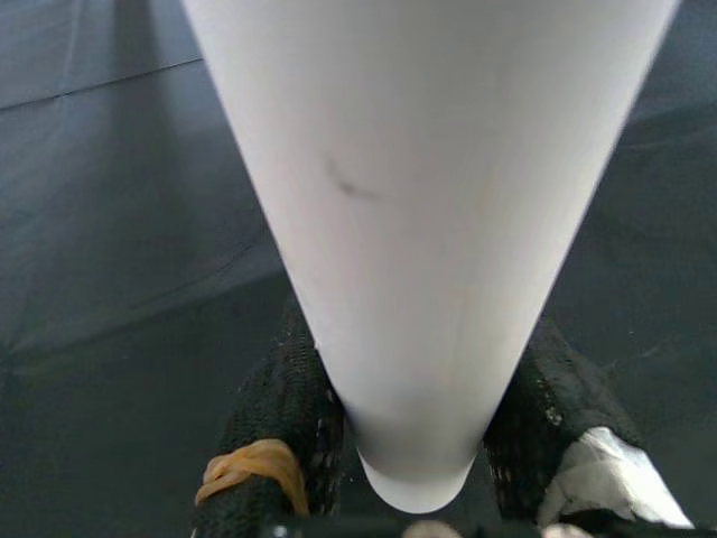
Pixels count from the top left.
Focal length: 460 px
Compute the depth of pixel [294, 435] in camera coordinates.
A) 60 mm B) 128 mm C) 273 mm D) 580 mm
A)

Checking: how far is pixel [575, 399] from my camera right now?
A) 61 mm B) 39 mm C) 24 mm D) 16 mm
A)

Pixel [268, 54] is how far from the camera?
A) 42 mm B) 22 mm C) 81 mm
A)

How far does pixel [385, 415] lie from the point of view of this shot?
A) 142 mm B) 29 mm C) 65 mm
C)

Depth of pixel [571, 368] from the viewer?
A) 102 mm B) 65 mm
B)

